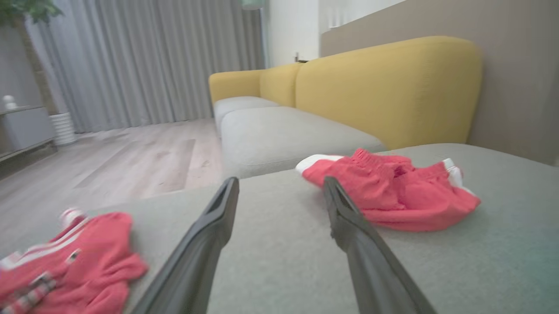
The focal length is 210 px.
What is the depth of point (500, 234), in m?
0.247
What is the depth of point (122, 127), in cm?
314.0
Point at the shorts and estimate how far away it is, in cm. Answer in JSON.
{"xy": [393, 200], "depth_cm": 26.0}
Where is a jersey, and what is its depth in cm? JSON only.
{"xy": [74, 257], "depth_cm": 20.7}
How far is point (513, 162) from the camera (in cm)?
44.7
